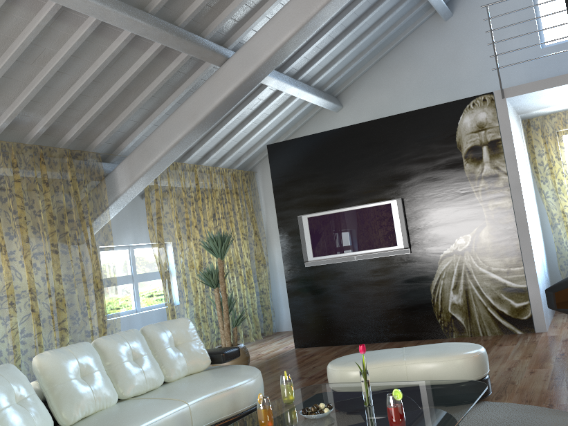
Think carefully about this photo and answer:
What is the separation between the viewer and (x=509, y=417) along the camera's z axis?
3667 mm

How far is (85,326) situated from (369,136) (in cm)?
658

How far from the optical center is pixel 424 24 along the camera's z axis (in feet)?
28.4

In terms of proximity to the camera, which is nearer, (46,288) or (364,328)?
(364,328)

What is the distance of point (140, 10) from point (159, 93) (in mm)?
1495

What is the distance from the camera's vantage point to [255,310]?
20.4 meters

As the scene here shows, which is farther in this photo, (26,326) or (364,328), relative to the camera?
(26,326)

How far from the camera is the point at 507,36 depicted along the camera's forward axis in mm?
8138

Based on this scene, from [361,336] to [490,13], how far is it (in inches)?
183

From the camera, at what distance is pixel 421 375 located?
4105 millimetres

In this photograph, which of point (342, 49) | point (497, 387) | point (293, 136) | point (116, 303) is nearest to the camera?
point (497, 387)

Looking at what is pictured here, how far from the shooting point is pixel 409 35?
874cm

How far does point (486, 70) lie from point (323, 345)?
14.0 ft

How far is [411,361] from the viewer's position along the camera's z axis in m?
4.14

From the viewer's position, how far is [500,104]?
21.6ft

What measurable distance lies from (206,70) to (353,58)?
2.68m

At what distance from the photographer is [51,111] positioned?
588 centimetres

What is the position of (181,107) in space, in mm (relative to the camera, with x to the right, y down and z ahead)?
(-1092, -1126, 6533)

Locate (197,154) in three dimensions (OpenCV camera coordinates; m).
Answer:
(-1.20, -0.81, 8.49)

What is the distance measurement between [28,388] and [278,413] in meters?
1.34

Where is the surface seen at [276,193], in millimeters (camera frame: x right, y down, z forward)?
(-97, -252, 7823)

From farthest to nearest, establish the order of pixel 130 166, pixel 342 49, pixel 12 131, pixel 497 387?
pixel 342 49 > pixel 130 166 > pixel 12 131 > pixel 497 387

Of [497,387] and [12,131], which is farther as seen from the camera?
[12,131]
